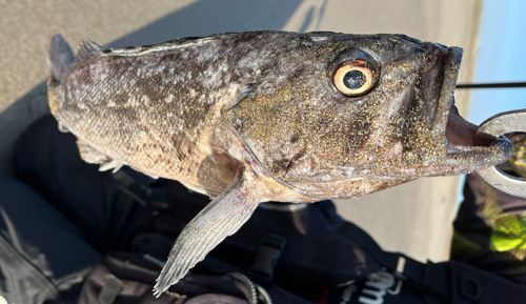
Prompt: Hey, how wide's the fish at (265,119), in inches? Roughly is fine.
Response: Something like 5 inches.

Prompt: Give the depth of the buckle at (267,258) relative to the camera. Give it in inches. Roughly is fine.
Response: 13 inches or so.

